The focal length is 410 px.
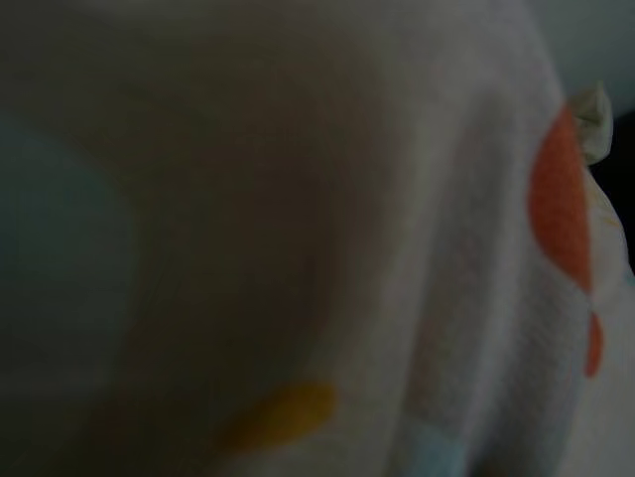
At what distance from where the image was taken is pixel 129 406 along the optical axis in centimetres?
8.7

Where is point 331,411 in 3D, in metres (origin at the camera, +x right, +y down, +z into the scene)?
(0.003, 0.033, 0.076)

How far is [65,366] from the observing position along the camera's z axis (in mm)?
89

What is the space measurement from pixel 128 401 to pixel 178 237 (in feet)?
0.123

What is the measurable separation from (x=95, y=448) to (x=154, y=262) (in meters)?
0.040

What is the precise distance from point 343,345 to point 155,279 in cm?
4.7

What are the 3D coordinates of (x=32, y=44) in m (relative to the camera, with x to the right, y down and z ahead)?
(-0.069, -0.047, 0.098)

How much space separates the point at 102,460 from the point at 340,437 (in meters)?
0.047

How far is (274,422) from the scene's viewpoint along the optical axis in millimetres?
76

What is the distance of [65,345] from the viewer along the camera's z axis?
91mm

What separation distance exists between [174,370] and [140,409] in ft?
0.033

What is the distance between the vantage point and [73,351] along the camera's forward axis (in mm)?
91

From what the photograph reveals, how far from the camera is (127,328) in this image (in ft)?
0.306

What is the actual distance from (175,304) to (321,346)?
1.42 inches

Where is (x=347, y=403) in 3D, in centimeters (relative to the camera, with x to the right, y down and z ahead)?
(0.6, 3.1, 7.7)

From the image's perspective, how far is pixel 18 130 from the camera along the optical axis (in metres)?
0.098

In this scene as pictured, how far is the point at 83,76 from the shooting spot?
0.335ft

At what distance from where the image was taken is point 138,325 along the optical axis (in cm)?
9.3
